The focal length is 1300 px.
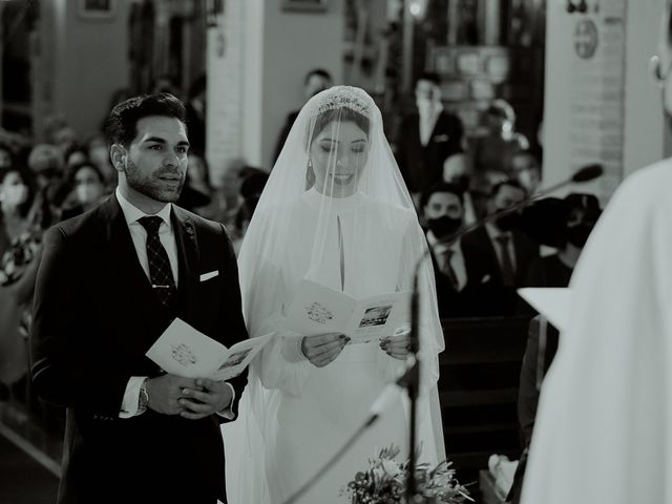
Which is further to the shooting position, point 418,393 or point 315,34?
point 315,34

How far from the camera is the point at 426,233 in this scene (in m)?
8.56

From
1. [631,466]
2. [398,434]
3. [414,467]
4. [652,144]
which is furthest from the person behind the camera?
[652,144]

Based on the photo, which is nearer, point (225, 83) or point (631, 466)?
point (631, 466)

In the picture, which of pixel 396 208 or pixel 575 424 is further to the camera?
pixel 396 208

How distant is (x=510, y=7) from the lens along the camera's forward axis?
21.1 metres

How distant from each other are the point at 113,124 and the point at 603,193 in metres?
6.00

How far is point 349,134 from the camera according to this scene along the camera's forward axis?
447 centimetres

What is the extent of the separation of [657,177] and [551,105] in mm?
8472

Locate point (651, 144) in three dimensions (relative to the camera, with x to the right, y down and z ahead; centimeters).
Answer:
(218, -74, 901)

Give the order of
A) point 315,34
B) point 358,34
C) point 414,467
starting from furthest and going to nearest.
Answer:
point 358,34
point 315,34
point 414,467

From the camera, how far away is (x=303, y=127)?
4.58 meters

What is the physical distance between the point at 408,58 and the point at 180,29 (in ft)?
16.3

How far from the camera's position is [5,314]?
27.9ft

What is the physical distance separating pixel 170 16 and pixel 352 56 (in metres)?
3.69

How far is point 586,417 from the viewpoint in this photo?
72.6 inches

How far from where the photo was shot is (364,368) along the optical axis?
4.48 metres

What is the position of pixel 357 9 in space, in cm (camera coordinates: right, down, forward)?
(40, -446, 2403)

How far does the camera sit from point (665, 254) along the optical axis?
185cm

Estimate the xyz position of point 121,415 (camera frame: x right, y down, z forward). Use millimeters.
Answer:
(-625, 475, 3797)

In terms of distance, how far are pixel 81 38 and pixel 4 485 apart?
48.7ft

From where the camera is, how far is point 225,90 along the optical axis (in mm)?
14031

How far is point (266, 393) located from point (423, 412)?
0.56 meters
